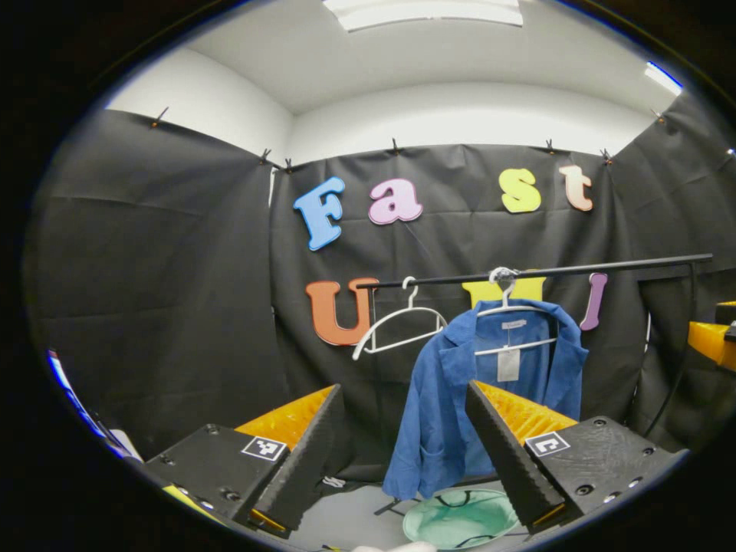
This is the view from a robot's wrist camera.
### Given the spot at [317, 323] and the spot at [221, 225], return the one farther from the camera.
spot at [317, 323]

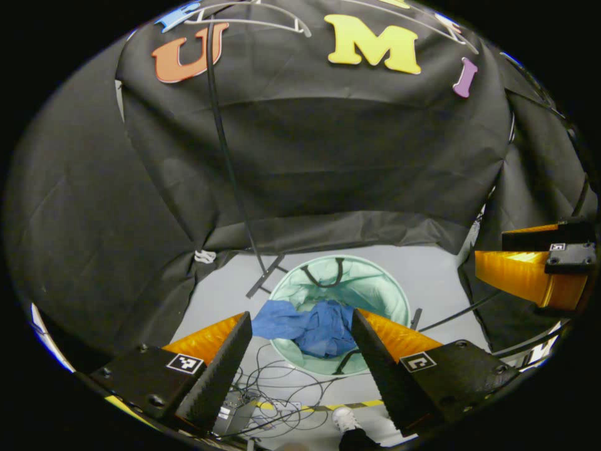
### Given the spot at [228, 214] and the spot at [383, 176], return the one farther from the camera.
spot at [228, 214]

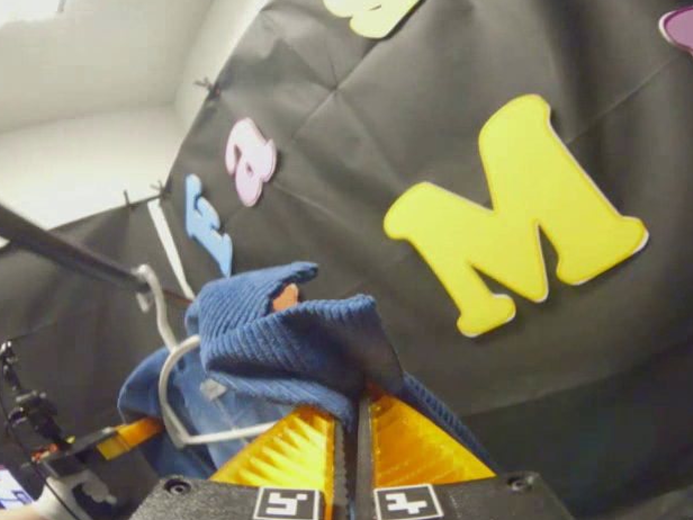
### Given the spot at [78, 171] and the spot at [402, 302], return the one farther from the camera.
spot at [78, 171]

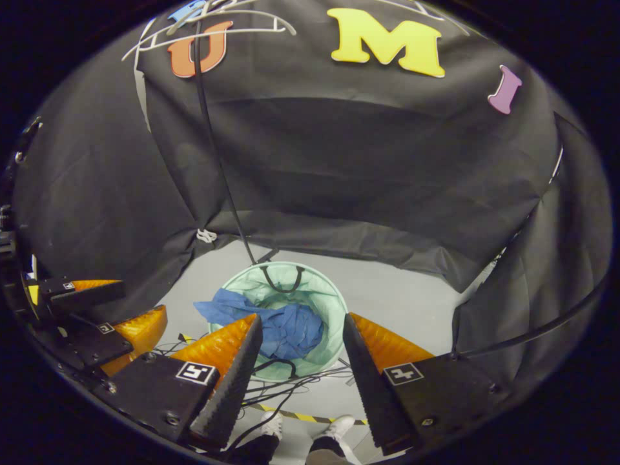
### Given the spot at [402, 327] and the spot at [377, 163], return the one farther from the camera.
spot at [402, 327]

